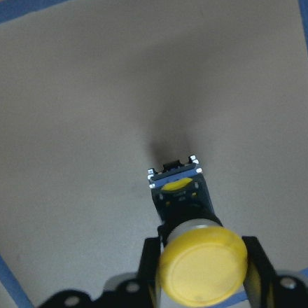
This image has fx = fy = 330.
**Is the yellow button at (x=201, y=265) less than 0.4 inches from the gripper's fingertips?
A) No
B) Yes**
A

